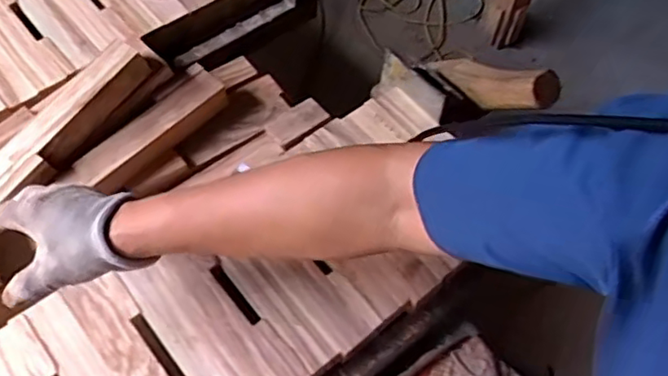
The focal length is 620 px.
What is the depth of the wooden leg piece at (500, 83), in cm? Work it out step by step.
Edges: (424, 68), (560, 85)
Physical size ≈ 18.6 cm
Size in pixels = √((560 - 424)² + (85 - 68)²) = 137 px
Distance = focal length · physical size / size in pixels = 620 · 18.6 / 137 = 84.2 cm
